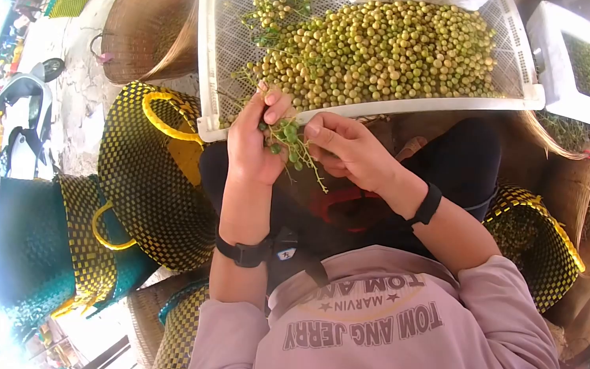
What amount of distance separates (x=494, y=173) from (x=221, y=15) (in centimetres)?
76.9

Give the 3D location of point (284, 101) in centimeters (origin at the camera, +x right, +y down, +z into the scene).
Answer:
(-1.3, -9.7, 27.1)

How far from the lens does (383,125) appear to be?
2.692 feet

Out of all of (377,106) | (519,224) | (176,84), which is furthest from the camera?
(176,84)

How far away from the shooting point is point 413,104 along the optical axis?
0.41 m

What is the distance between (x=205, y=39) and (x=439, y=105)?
22.30 inches

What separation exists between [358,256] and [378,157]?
6.92 inches

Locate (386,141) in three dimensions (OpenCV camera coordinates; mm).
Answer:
(342, -163, 855)

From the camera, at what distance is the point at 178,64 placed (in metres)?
0.74

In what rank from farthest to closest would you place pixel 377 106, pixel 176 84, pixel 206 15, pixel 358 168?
pixel 176 84 > pixel 206 15 > pixel 377 106 > pixel 358 168

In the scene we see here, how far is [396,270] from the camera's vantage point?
326mm

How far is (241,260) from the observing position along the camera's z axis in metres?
0.31

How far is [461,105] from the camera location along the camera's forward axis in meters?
0.39

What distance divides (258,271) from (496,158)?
52.5 cm

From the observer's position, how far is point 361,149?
0.857ft

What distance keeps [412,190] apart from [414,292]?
12.1cm

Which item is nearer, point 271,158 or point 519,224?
point 271,158

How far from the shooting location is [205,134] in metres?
0.51

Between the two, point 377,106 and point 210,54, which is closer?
point 377,106

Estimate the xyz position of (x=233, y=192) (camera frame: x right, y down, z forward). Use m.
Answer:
(-0.073, 0.009, 0.283)

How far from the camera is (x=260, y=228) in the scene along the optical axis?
31.0 cm

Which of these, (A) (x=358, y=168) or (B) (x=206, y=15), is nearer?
(A) (x=358, y=168)

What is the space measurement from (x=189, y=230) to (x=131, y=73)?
0.76 m
